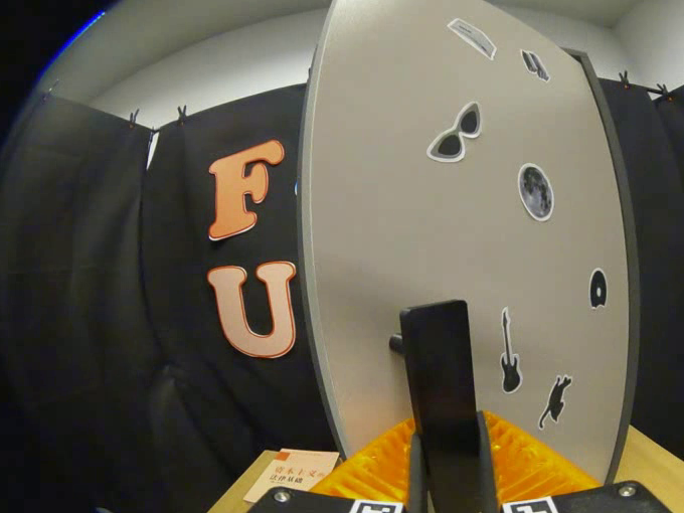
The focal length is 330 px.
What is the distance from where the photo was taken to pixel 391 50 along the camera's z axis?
14.2 centimetres

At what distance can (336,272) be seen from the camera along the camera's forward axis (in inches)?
4.88

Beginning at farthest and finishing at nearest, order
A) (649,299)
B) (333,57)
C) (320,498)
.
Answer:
(649,299)
(333,57)
(320,498)

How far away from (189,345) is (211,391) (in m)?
0.171

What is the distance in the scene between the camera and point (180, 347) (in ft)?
3.043

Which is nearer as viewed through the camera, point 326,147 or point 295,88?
point 326,147

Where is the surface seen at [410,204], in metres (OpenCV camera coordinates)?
(0.029, -0.026, 0.139)

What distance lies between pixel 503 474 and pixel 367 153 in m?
0.149

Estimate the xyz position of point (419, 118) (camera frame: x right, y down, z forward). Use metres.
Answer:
(0.033, -0.078, 0.145)

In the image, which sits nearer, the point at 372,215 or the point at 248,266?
the point at 372,215

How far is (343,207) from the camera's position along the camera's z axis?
0.128m

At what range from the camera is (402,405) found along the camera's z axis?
0.125 metres

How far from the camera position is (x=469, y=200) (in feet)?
0.501

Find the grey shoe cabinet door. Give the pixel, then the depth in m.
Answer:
[421, 206], 0.141 m

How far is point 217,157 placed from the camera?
0.955 m

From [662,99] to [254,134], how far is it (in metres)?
1.317

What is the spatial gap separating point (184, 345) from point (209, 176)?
582 millimetres

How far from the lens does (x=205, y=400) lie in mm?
899
